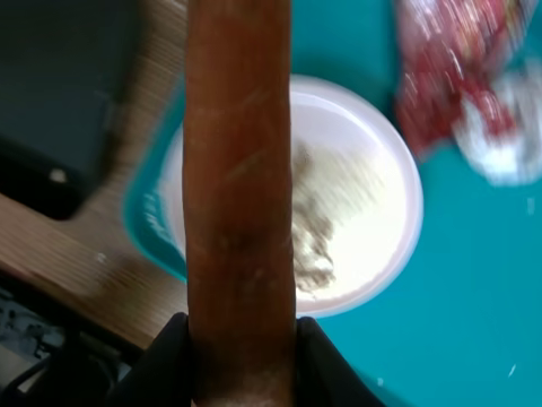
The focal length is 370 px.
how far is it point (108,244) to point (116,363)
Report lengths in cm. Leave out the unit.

11.9

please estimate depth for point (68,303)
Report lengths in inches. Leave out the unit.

14.4

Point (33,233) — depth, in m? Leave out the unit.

0.341

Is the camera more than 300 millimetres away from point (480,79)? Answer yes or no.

No.

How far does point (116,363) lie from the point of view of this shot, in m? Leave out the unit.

0.348

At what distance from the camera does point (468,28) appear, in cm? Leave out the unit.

21.5

